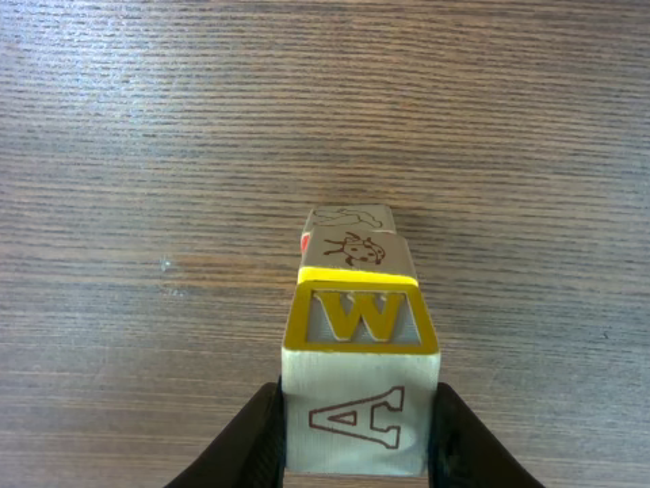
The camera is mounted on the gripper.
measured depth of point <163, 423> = 20.7 centimeters
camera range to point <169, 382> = 19.9 centimeters
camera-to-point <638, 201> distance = 15.4 centimeters
